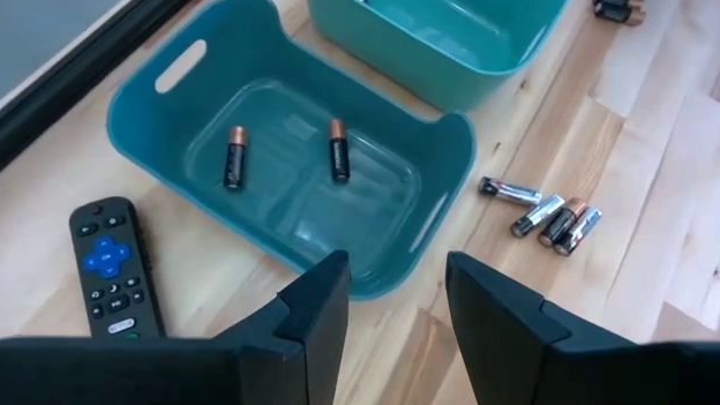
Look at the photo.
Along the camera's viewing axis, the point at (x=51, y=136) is 11.4 in out.
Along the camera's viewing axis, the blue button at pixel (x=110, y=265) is 9.7 in out.
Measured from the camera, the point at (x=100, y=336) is 9.2 in away.
